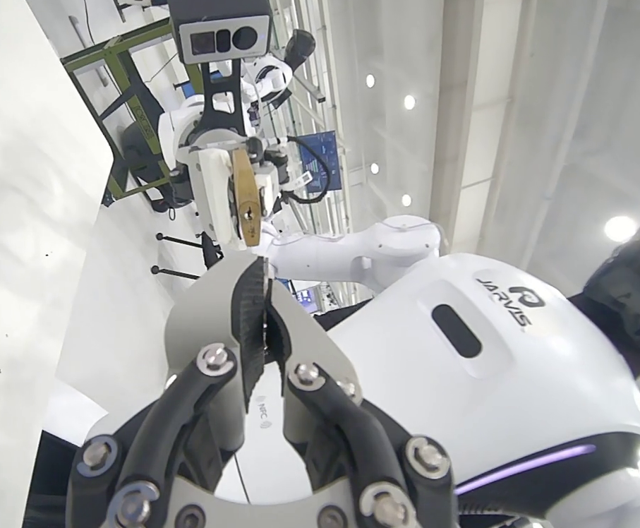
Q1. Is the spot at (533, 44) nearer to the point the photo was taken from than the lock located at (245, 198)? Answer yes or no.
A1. No

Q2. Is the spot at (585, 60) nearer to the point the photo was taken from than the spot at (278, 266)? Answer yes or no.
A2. No

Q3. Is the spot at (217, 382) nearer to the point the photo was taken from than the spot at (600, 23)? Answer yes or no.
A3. Yes

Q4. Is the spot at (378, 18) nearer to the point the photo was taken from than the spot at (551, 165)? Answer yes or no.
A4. No

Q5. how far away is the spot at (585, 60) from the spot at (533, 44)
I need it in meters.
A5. 0.52 meters

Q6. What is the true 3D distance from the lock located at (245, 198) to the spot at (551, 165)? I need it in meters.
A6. 3.77 meters

